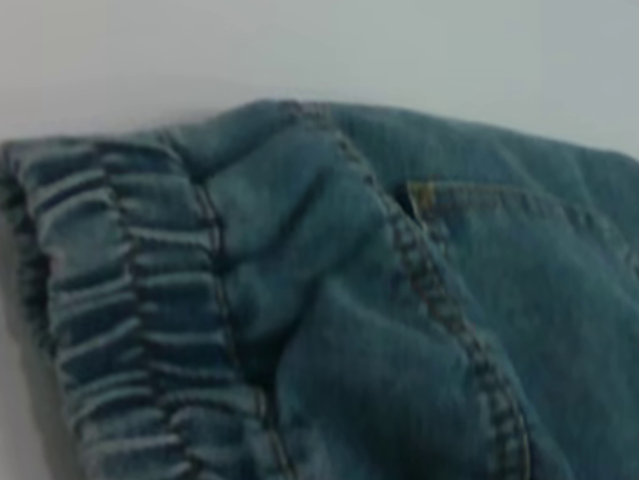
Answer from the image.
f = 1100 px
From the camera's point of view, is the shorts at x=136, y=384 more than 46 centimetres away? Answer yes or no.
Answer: No.
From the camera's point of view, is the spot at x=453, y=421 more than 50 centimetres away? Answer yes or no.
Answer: No.
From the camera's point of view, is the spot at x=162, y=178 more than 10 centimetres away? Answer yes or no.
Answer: Yes.
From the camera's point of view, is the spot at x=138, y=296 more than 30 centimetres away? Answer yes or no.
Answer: No.
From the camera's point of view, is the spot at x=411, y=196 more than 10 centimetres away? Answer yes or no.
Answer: Yes.
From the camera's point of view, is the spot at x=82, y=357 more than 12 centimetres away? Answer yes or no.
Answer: Yes.
